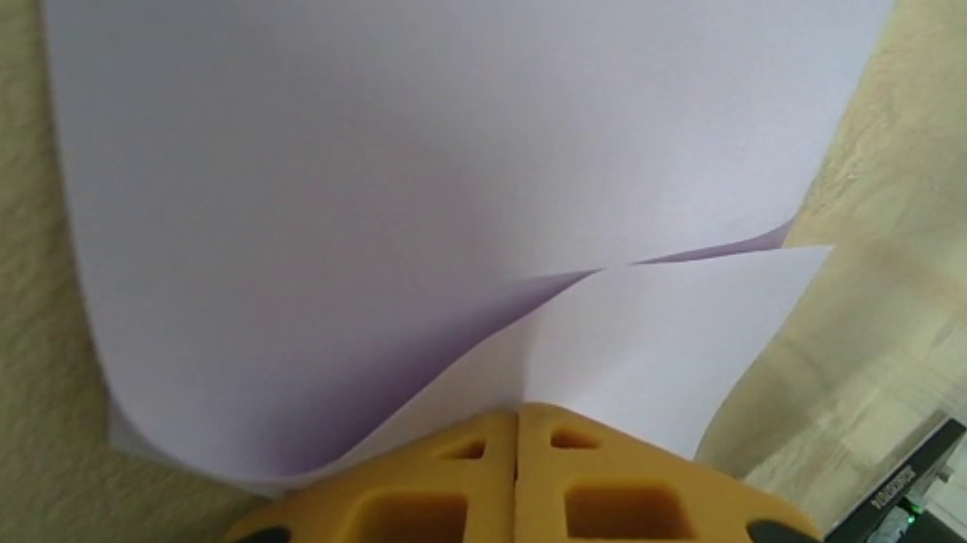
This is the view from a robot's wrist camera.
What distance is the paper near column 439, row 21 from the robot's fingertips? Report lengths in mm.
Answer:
59 mm.
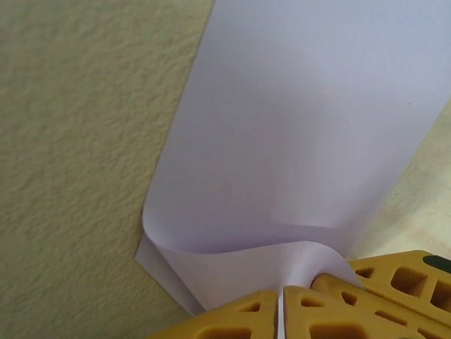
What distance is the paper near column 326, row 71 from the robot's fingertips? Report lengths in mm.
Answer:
62 mm.
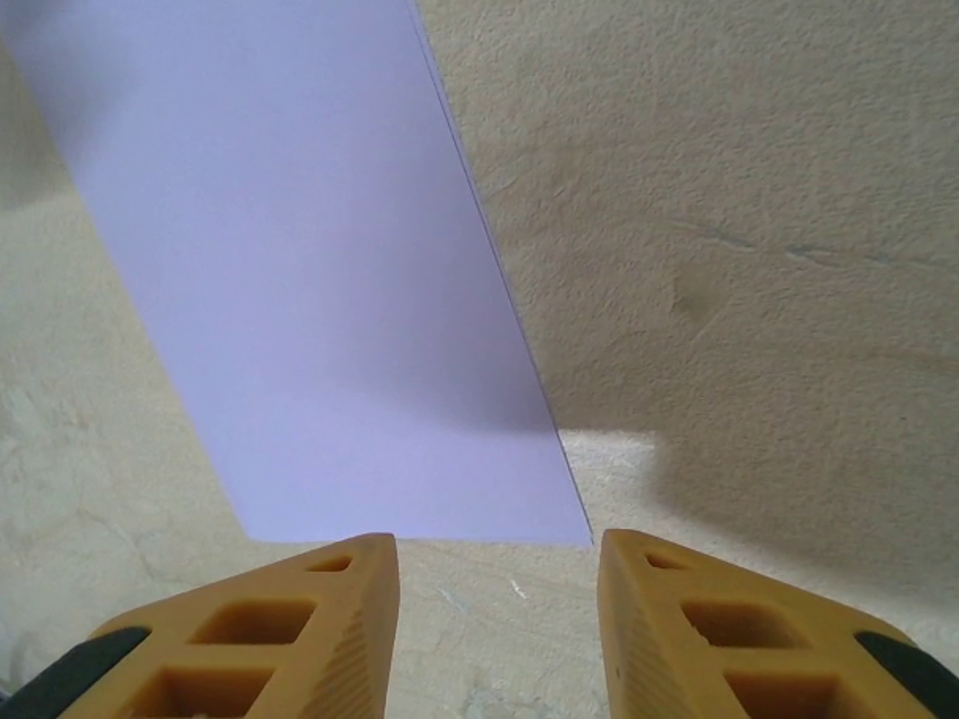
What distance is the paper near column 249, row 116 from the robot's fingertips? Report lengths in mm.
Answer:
88 mm.
